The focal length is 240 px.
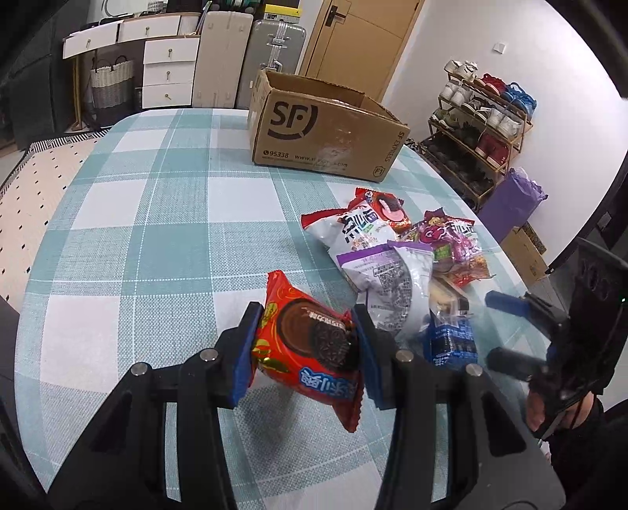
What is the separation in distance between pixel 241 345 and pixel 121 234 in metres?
0.213

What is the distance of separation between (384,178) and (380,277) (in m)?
0.318

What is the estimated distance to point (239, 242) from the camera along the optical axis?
24.1 centimetres

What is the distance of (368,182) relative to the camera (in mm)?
409

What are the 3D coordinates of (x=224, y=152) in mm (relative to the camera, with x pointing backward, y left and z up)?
(-349, 134, 152)

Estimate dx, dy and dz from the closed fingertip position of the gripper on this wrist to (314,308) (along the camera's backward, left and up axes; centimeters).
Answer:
(1.6, -0.3, 0.6)

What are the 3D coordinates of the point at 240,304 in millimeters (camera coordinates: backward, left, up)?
(-196, 58, -48)

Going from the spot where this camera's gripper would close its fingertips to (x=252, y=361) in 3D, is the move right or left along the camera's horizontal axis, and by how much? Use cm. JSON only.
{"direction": "left", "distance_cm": 2.4}

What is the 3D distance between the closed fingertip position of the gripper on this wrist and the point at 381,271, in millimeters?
80

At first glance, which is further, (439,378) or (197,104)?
(197,104)

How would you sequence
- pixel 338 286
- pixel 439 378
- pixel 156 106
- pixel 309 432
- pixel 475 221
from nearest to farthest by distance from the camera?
1. pixel 439 378
2. pixel 309 432
3. pixel 338 286
4. pixel 475 221
5. pixel 156 106

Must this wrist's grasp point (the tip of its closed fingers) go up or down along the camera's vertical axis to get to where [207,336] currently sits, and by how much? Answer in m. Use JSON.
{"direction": "down", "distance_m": 0.034}

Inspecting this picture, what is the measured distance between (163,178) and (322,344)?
296 mm

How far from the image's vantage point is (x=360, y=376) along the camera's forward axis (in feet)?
0.312

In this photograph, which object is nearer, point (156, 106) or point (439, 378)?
point (439, 378)

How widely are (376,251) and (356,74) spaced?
294.5 cm

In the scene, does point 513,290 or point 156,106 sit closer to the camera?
point 513,290

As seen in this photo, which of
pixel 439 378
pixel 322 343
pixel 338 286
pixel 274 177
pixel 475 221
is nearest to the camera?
pixel 439 378

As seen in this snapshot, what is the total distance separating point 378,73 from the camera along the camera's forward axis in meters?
2.333

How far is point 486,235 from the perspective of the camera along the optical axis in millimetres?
446

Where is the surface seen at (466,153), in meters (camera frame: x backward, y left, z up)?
(-1.743, -1.433, 0.863)

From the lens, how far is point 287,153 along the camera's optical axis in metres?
0.344

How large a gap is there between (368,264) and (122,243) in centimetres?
23.9

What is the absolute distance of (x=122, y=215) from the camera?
21.5cm

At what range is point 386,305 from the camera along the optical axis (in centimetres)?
18.2

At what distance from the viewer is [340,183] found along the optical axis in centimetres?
37.7

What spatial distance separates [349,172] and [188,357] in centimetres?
35.4
